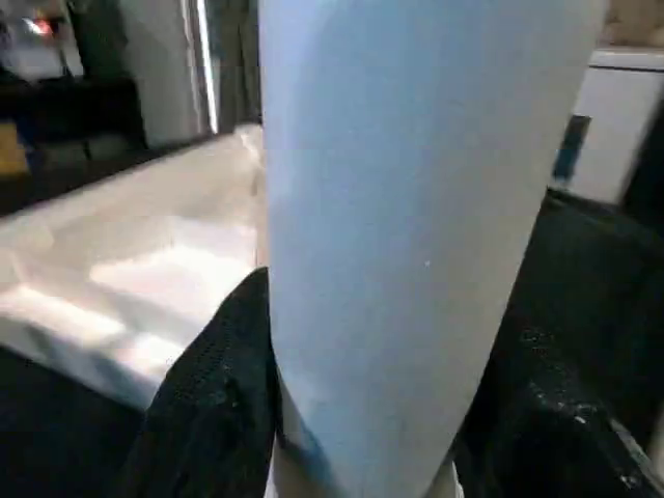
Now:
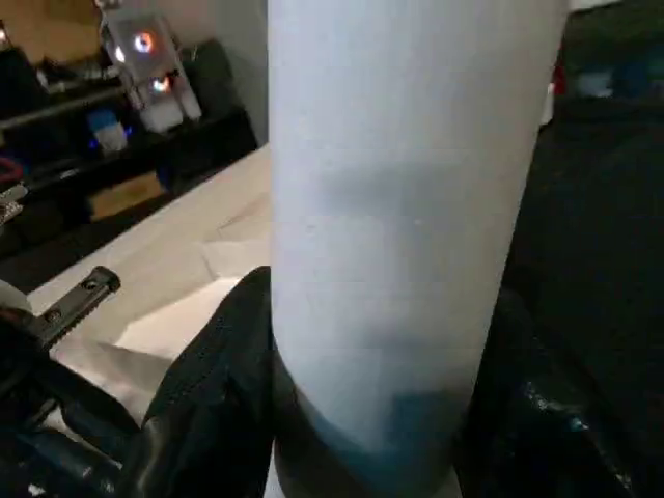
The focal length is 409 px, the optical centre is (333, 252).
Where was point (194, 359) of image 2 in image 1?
on the gripper
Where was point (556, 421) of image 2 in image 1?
on the gripper
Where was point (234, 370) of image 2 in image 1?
on the gripper
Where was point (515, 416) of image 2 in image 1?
on the gripper
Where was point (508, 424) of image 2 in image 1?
on the gripper
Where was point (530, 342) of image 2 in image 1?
on the gripper
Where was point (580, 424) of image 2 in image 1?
on the gripper
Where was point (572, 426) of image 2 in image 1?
on the gripper
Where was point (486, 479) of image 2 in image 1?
on the gripper
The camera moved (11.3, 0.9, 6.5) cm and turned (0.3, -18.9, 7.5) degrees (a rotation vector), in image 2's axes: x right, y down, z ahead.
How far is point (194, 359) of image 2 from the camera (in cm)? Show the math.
Match in image 1: it moves with the camera, so can't triangulate
Depth ≈ 6.7 cm
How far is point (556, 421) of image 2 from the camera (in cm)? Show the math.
Match in image 1: it moves with the camera, so can't triangulate
Depth ≈ 5.9 cm
